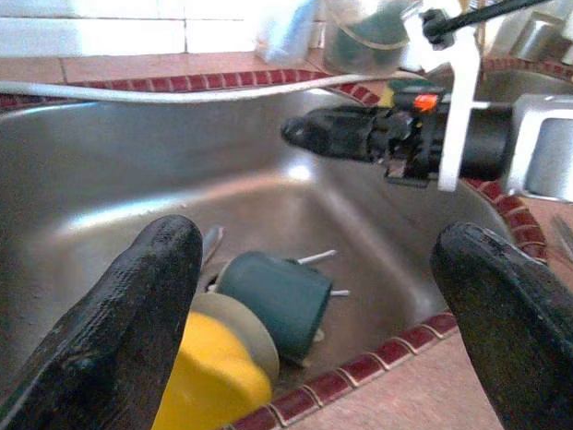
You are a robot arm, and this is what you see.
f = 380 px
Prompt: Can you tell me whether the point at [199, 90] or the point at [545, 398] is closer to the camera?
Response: The point at [545, 398].

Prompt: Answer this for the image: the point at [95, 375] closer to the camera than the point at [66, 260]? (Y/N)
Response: Y.

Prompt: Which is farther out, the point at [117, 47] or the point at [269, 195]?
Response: The point at [269, 195].

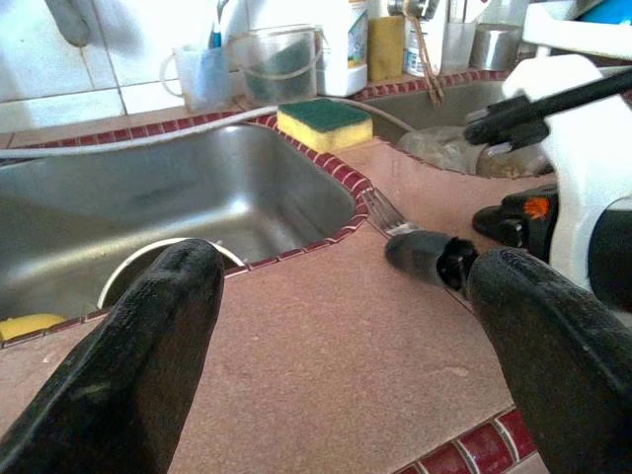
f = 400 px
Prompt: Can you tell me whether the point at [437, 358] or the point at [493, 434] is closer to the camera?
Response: The point at [493, 434].

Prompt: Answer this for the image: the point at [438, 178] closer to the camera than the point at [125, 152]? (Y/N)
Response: Y.

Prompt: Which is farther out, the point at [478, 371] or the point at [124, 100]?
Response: The point at [124, 100].

